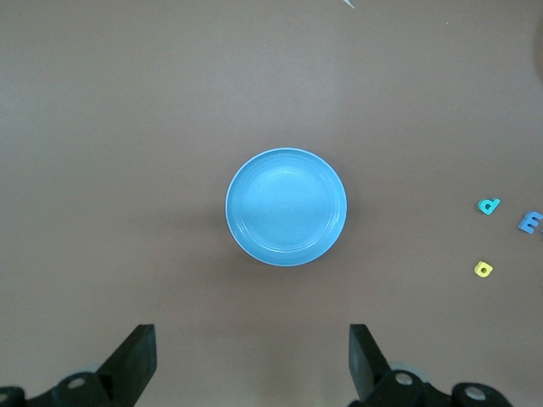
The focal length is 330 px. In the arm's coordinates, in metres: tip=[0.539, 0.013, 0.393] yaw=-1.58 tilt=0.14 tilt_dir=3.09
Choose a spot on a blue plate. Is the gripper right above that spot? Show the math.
Blue plate: at (285, 197)
Spot straight below the gripper: (269, 191)
Error right in the image ≈ 0.026 m
Error up in the image ≈ -0.011 m
Image right, in the arm's axes = (cos(yaw), sin(yaw)) = (cos(-1.58), sin(-1.58)) = (-0.009, -1.000)
Image up, in the arm's axes = (-sin(yaw), cos(yaw)) = (1.000, -0.009)
Move = error right * image right + error up * image up = 0.026 * (-0.009, -1.000) + (-0.011) * (1.000, -0.009) = (-0.011, -0.026) m
Target = tip + move = (0.539, 0.013) + (-0.011, -0.026) = (0.528, -0.013) m
Distance to move = sqrt((-0.011)^2 + (-0.026)^2) = 0.028 m
Lined up (within 0.02 m)? 0.028 >= 0.02, so no
